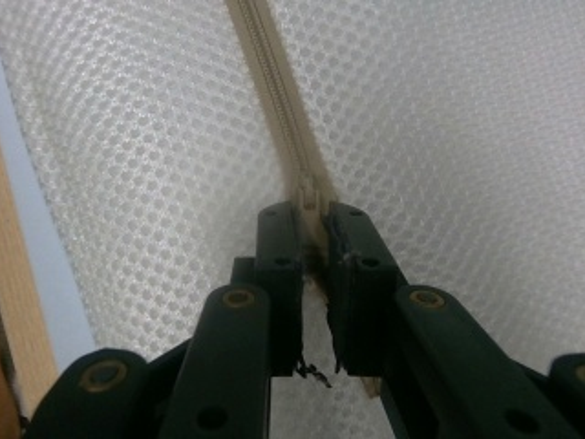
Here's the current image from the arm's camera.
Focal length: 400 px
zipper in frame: Yes
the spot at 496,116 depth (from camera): 14.0cm
